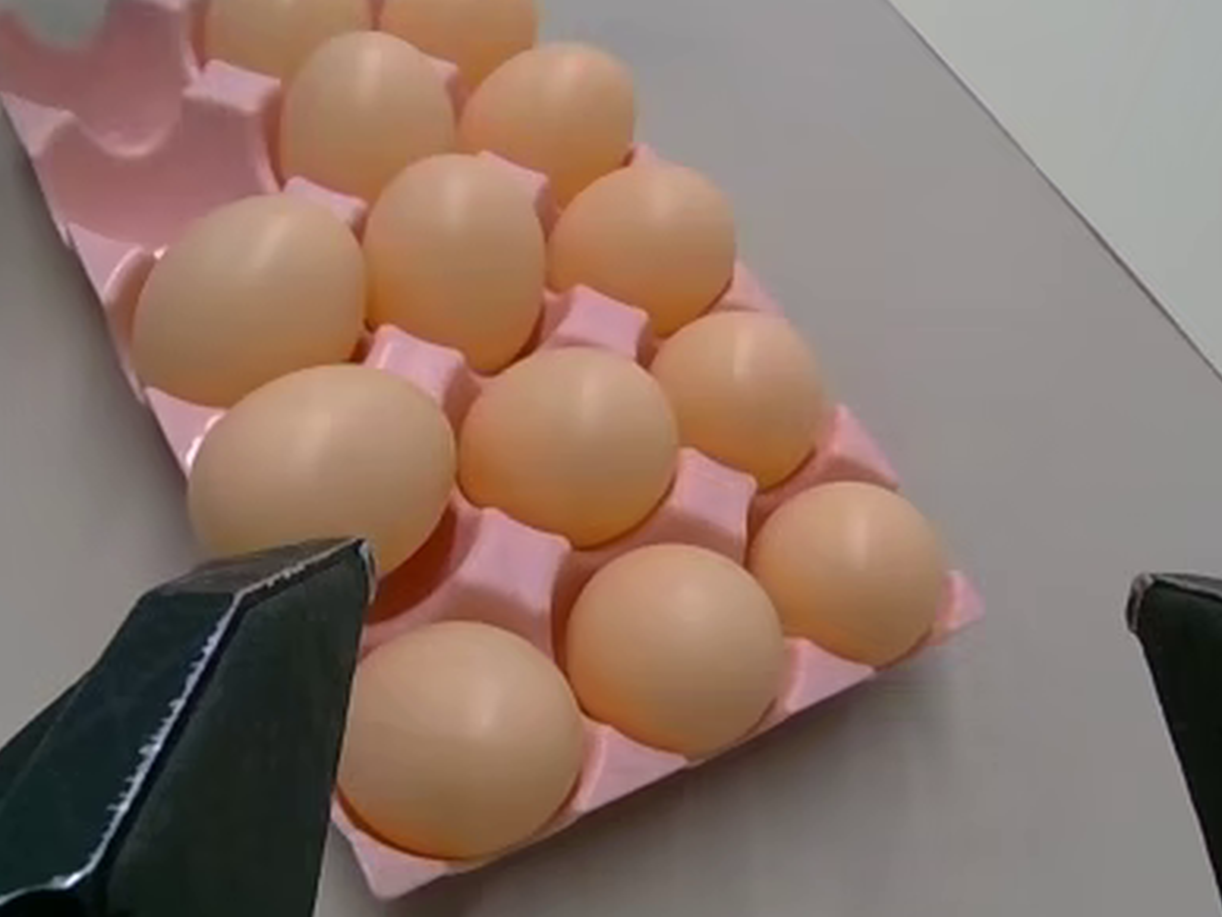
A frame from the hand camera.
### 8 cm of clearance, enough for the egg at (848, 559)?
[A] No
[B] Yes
B

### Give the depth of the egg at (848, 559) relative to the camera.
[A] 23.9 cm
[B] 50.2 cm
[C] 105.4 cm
A

